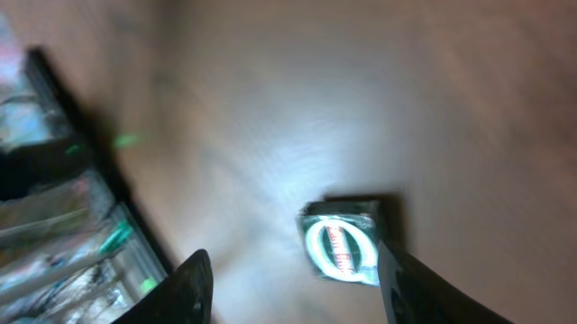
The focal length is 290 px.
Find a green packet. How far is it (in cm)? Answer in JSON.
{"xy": [335, 221], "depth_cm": 23.5}
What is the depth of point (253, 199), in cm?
30.2
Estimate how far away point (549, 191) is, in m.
0.177
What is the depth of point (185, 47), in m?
0.309
